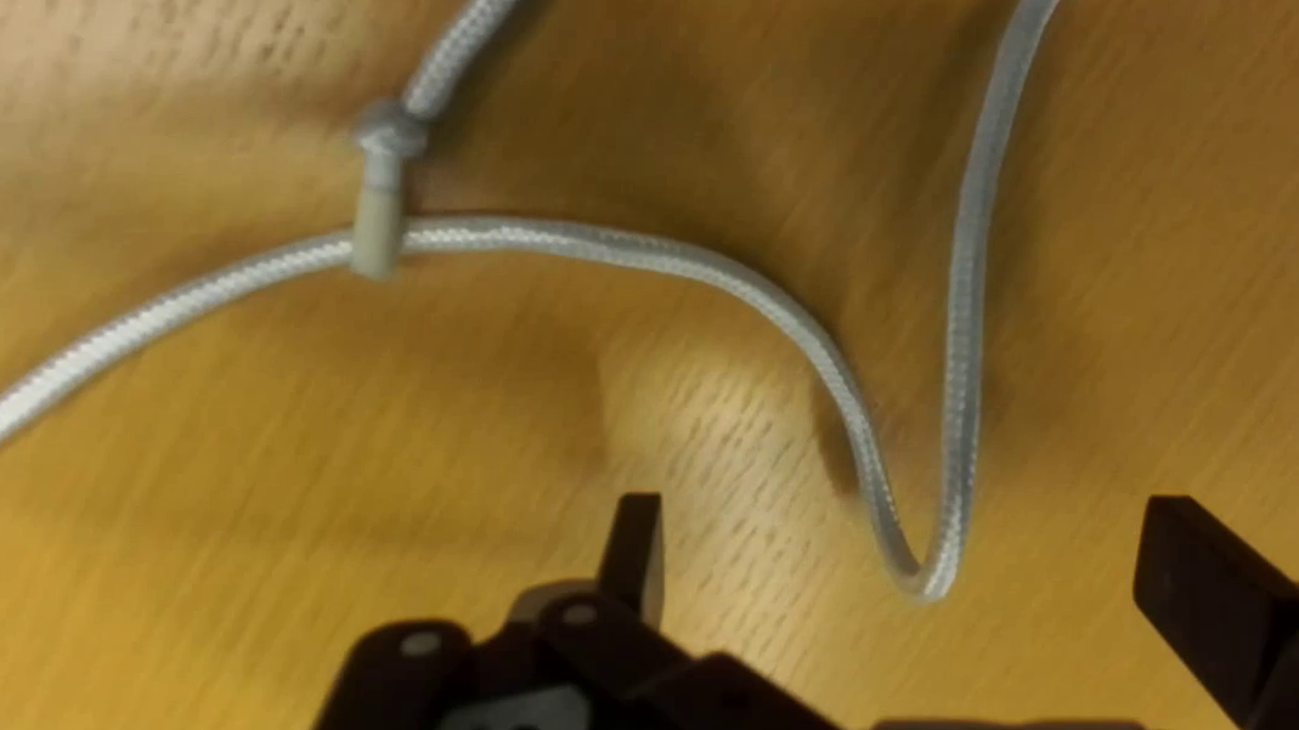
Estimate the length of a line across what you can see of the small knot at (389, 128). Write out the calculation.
True size ≈ 1.2 cm
Edges: (357, 122), (427, 135)
Apparent size = √((427 - 357)² + (135 - 122)²) = 71 px
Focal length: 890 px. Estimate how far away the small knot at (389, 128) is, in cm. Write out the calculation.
Depth = focal length × true size / apparent size = 890 × 1.2 / 71 = 15.0 cm
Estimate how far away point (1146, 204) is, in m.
0.192
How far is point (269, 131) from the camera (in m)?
0.156
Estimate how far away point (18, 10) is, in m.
0.143
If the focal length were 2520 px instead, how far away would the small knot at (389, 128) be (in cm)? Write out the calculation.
Depth = focal length × true size / apparent size = 2520 × 1.2 / 71 = 42.6 cm
